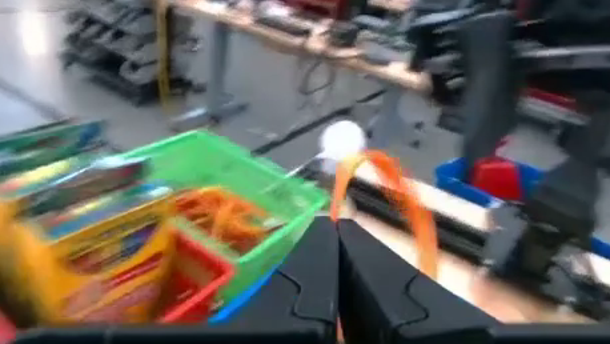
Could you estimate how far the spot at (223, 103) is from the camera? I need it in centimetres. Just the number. 301.6
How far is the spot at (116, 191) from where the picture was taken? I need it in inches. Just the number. 9.0
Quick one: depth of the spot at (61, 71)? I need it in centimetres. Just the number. 310.7
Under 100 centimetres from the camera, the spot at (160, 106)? no
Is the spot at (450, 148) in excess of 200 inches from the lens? no
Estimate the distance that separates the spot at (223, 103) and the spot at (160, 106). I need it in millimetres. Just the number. 428
